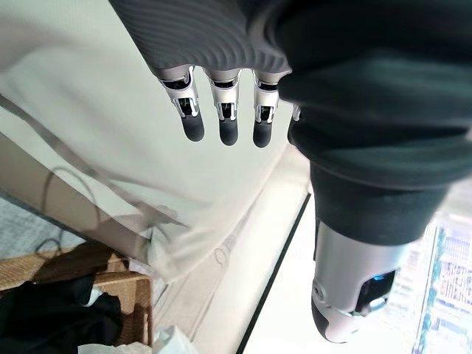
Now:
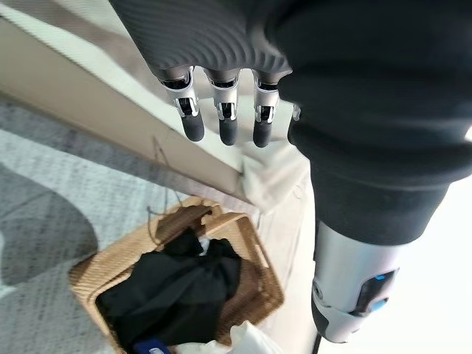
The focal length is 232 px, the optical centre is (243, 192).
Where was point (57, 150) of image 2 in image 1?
out of view
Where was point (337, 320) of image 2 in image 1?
on the gripper
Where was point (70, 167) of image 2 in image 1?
out of view
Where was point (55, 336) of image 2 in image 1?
out of view
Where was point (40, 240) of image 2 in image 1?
out of view
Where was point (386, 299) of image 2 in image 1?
on the gripper
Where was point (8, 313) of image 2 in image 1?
out of view
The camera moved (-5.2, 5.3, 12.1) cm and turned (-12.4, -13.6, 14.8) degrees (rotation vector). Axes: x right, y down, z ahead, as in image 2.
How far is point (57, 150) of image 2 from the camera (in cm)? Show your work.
Match in image 1: out of view, so can't triangulate
Estimated depth ~ 44.2 cm
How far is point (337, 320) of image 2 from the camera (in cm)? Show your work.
Match in image 1: it moves with the camera, so can't triangulate
Estimated depth ~ 8.2 cm
